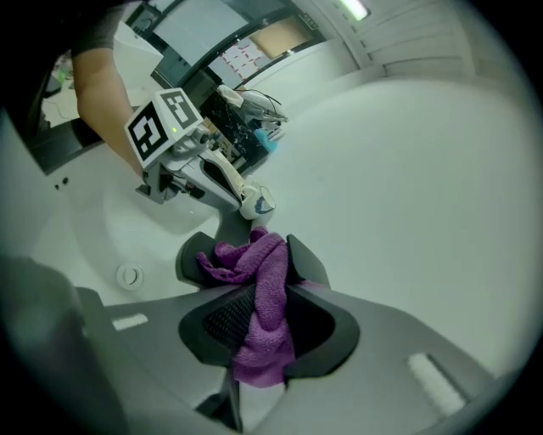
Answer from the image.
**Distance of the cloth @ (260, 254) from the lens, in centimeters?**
11 centimeters

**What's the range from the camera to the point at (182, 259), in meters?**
0.08 meters

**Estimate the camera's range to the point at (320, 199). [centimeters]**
30 centimeters

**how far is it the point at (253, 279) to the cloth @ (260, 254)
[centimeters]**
2 centimeters

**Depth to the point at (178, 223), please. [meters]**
0.29 meters

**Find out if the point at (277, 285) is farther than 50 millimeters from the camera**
Yes

